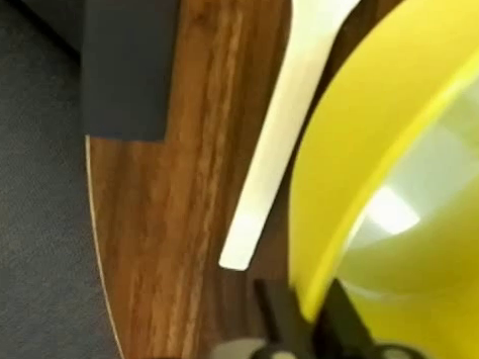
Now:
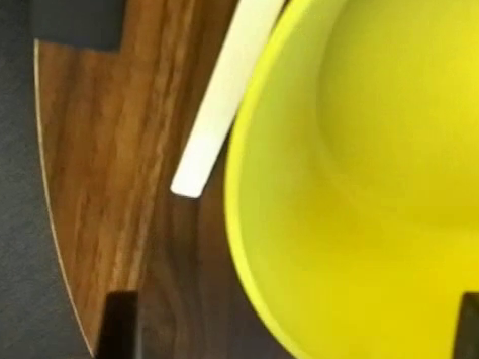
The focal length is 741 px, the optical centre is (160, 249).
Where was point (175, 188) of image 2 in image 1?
[223, 262]
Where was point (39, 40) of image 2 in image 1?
[90, 136]
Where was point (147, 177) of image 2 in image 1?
[195, 254]
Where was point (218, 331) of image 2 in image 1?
out of view
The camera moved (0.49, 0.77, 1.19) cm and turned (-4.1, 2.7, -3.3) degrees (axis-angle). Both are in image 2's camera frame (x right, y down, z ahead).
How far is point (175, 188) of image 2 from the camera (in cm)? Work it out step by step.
In image 1: (223, 262)
Lens distortion: small
With the camera's turn undone = (223, 262) rotated by (4.1, -2.7, 3.3) degrees = (189, 212)
Disparity in y = 212 - 188 = 24 px
Pixels from centre = 212 - 249 = -37 px
Depth = (focal length * move down - pixels from centre * move ahead) / disparity = (741 * 0.77 - (-37) * 1.19) / 24 = (570.57 - (-44.03)) / 24 = 614.6 / 24 = 25.6 cm
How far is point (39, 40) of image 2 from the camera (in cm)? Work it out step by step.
In image 1: (90, 136)
Lens distortion: small
With the camera's turn undone = (90, 136) rotated by (4.1, -2.7, 3.3) degrees = (62, 75)
Disparity in y = 75 - 40 = 35 px
Pixels from centre = 75 - 249 = -174 px
Depth = (focal length * move down - pixels from centre * move ahead) / disparity = (741 * 0.77 - (-174) * 1.19) / 35 = (570.57 - (-207.06)) / 35 = 777.63 / 35 = 22.2 cm
